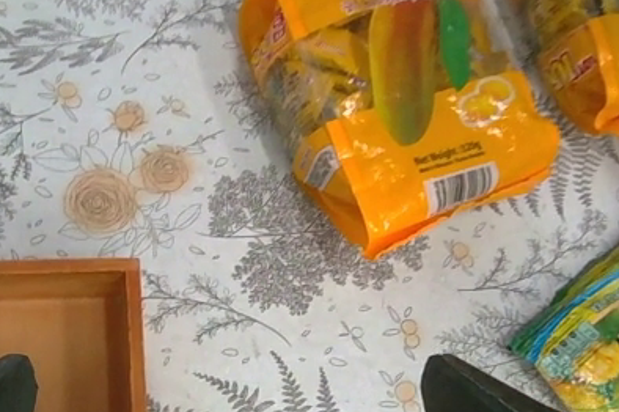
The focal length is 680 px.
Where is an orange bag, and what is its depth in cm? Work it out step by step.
Position in the image: (393, 87)
Endpoints: (284, 130), (493, 39)
Span in the image = sqrt((493 - 284)**2 + (130 - 39)**2) = 228 px
True span ~ 12.6 cm
Depth = focal length * true span / span in the image = 680 * 12.6 / 228 = 37.6 cm
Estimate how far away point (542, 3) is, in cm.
43.1
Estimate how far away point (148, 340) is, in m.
0.354
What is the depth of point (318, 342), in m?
0.370
